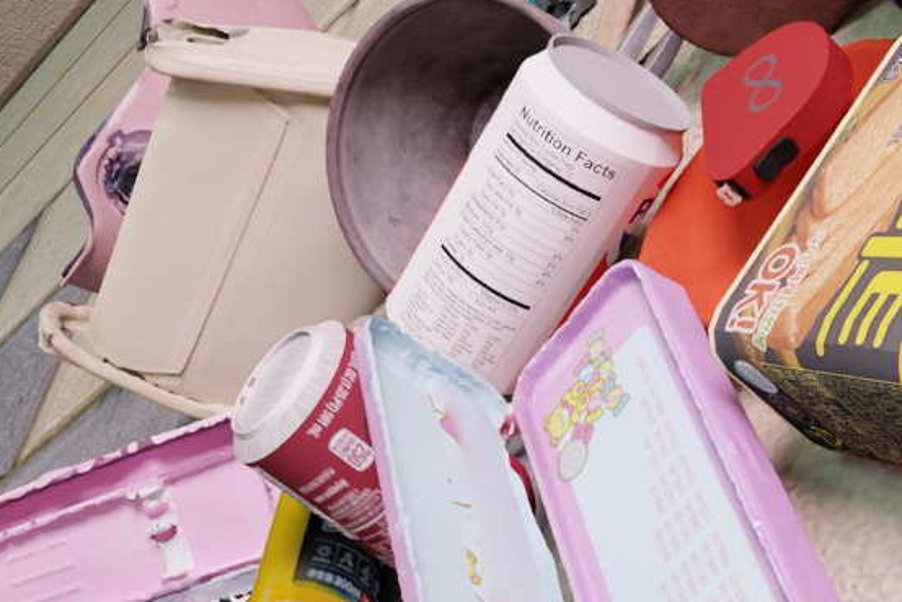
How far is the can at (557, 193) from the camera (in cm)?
59.1
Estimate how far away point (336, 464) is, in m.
0.538
